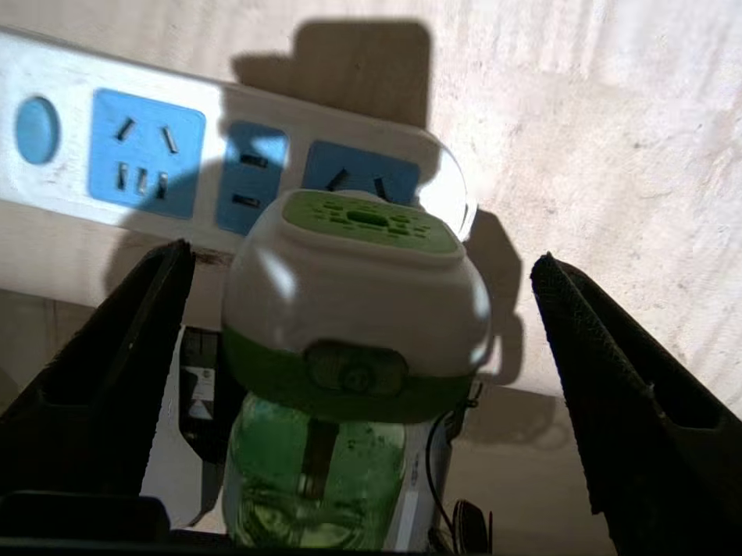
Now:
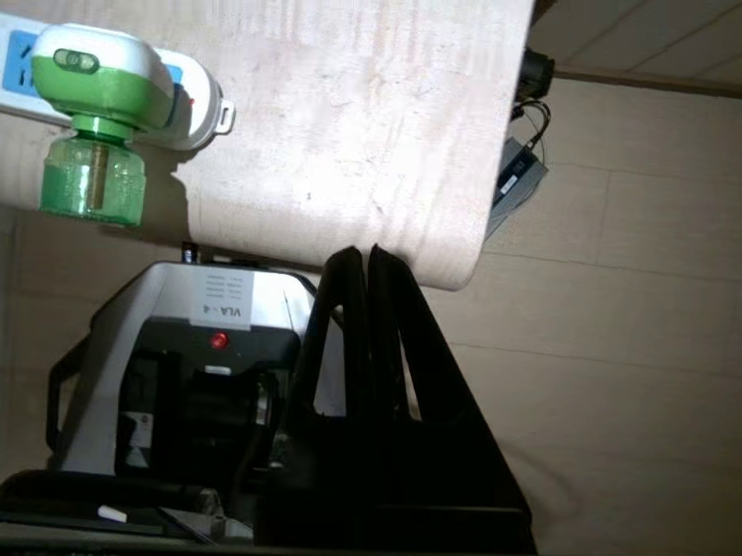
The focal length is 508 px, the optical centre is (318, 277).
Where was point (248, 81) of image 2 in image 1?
[501, 152]
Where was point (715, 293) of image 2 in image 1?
out of view
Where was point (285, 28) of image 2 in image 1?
[578, 52]
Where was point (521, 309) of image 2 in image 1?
hidden
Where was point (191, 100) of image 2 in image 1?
[417, 205]
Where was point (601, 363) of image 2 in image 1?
hidden
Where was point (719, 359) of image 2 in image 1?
out of view
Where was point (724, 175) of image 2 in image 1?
out of view
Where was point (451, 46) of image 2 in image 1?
out of view
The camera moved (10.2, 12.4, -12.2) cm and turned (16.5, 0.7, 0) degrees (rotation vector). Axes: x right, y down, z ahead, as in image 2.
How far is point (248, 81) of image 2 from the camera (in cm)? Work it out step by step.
Match in image 1: (501, 152)
Lens distortion: small
With the camera's turn undone = (501, 152) rotated by (-16.5, -0.7, 0) degrees = (489, 301)
Disparity in x = 489 - 248 = 241 px
Pixels from centre = 489 - 318 = 171 px
Depth = (focal length * move right - pixels from centre * move ahead) / disparity = (508 * 10.2 - 171 * (-12.2)) / 241 = (5181.6 - (-2086.2)) / 241 = 7267.8 / 241 = 30.2 cm
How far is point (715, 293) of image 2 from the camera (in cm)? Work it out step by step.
Match in image 1: out of view, so can't triangulate
Estimated depth ~ 102.1 cm
